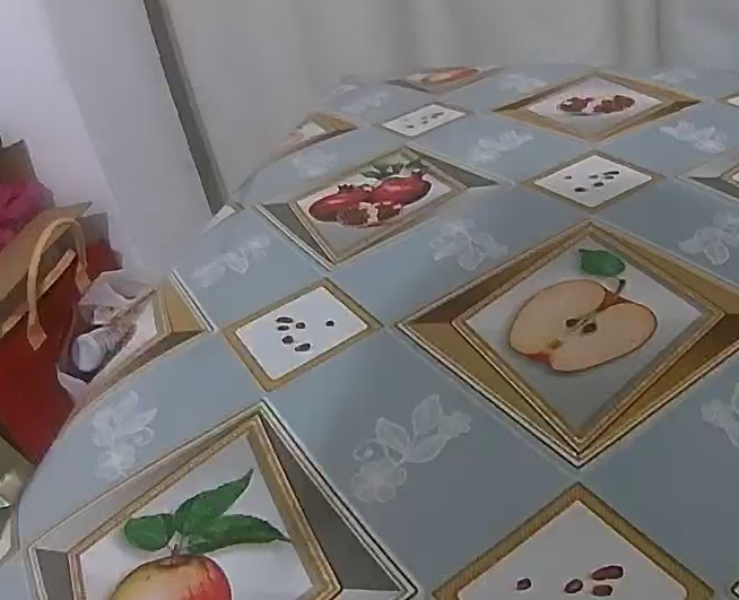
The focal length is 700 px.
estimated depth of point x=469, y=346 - 31.9 centimetres
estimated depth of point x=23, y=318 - 107.5 centimetres
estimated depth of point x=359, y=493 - 26.4 centimetres
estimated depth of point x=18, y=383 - 110.1 centimetres
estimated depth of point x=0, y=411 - 110.8 centimetres
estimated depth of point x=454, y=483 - 25.4 centimetres
